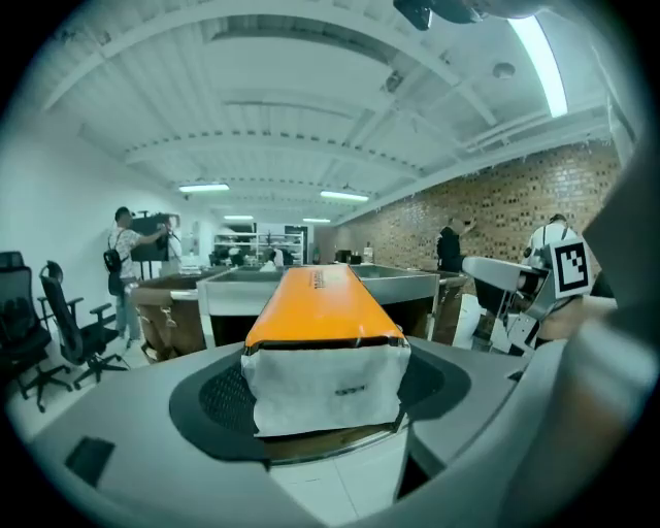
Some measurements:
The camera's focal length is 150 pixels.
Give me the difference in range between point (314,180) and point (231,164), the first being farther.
Behind point (231,164), at a greater camera distance, sits point (314,180), by 109 centimeters.
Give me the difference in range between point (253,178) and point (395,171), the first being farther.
Behind point (395,171), at a greater camera distance, sits point (253,178), by 74 centimeters.
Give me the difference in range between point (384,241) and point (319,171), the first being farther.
Behind point (319,171), at a greater camera distance, sits point (384,241), by 92 centimeters.
